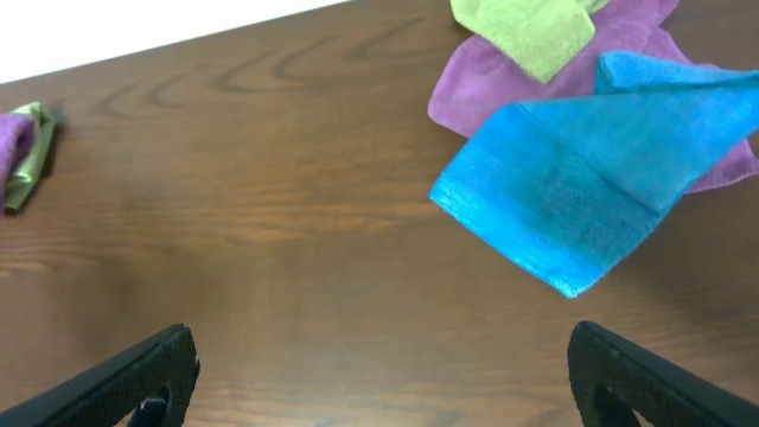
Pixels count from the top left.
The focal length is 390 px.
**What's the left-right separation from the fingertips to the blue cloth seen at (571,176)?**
Taken left-right from the claw, the blue cloth seen at (571,176) is located 18.1cm right.

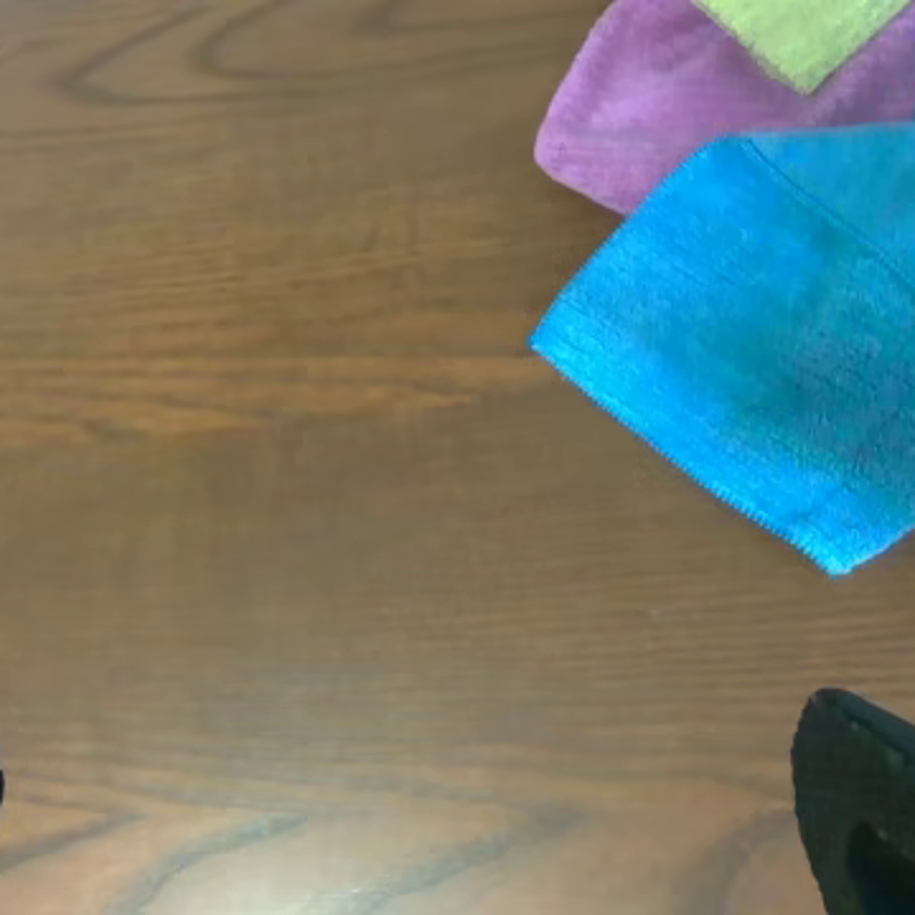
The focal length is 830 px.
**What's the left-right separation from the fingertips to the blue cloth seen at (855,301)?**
Taken left-right from the claw, the blue cloth seen at (855,301) is located 19.5cm right.

